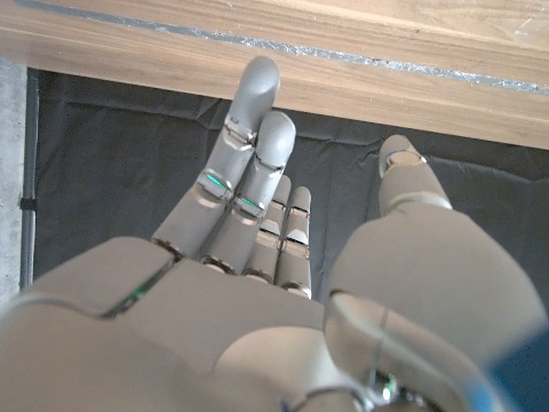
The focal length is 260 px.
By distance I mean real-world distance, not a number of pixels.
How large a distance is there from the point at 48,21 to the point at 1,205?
40.5cm

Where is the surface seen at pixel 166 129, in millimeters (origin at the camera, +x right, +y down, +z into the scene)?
(-235, -152, 568)

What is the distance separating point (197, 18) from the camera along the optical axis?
288 millimetres

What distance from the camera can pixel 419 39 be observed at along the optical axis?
0.873 feet

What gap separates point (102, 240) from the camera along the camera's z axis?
1.891ft

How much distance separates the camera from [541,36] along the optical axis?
0.237 meters

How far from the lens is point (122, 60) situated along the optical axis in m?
0.429

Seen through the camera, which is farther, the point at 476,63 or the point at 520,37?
the point at 476,63

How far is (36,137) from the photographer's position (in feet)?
1.889

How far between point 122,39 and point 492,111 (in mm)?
580

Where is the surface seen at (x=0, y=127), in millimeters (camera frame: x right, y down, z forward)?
(-546, -143, 528)

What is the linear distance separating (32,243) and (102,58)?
0.428 metres

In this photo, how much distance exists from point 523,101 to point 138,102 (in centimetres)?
68.5

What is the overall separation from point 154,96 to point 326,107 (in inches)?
14.36

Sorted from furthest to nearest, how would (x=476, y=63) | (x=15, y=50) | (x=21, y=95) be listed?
(x=21, y=95)
(x=15, y=50)
(x=476, y=63)

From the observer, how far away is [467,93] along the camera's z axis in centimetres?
37.2

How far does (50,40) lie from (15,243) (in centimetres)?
42.9

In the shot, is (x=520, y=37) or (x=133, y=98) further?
(x=133, y=98)

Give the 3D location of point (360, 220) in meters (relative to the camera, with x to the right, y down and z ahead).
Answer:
(0.201, 0.032, 0.587)

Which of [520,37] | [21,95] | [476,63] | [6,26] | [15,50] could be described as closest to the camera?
[520,37]

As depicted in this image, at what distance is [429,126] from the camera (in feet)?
1.805

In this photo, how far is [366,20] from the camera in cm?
25.0

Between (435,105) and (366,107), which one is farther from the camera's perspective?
(366,107)
